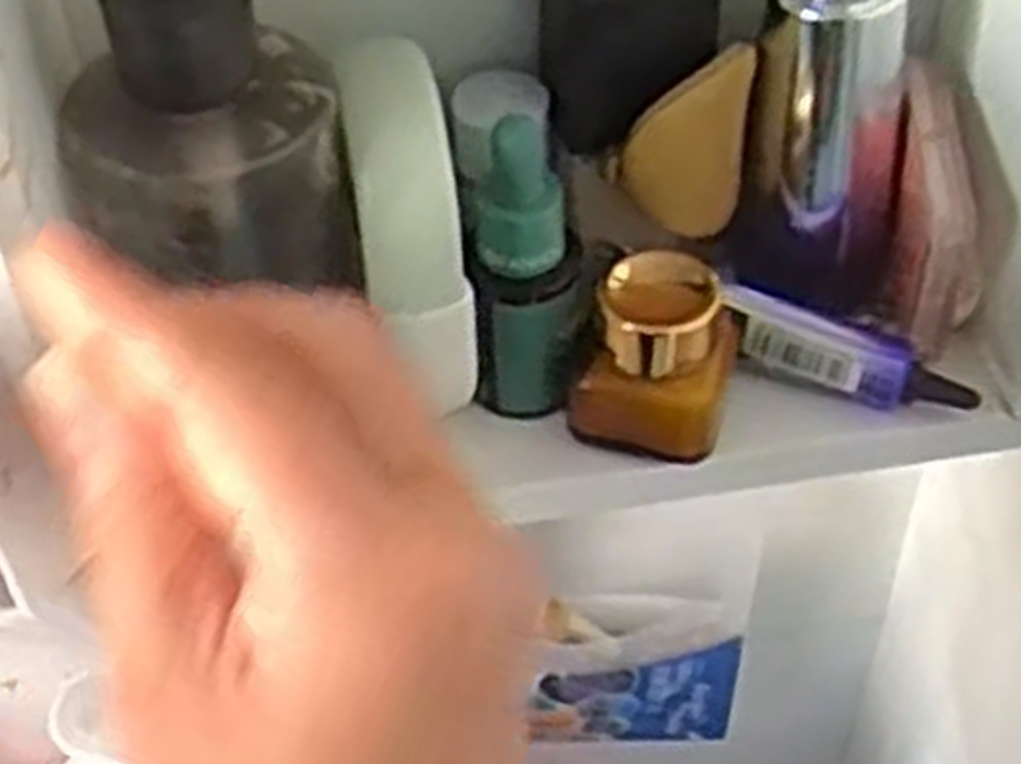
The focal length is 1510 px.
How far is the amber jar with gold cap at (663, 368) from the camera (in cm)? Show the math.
Opposite edges: (680, 252), (636, 453)
True size: about 5.1 cm
Apparent size = sqrt((680 - 636)^2 + (453 - 252)^2) = 206 px
Distance = focal length * true size / apparent size = 1510 * 5.1 / 206 = 37.4 cm
